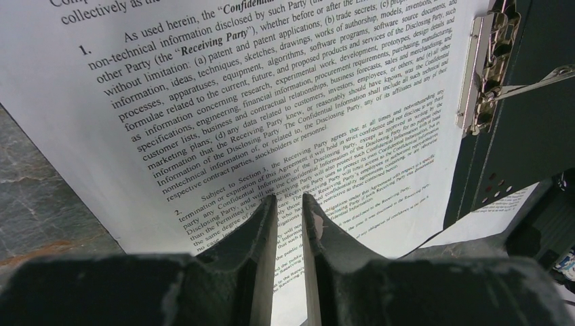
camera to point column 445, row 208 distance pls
24.8 centimeters
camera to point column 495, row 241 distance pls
36.3 centimeters
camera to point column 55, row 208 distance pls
10.4 centimeters
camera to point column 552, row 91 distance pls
23.4 centimeters
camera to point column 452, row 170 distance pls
22.2 centimeters
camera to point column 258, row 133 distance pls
12.8 centimeters
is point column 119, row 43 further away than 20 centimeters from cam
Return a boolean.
False
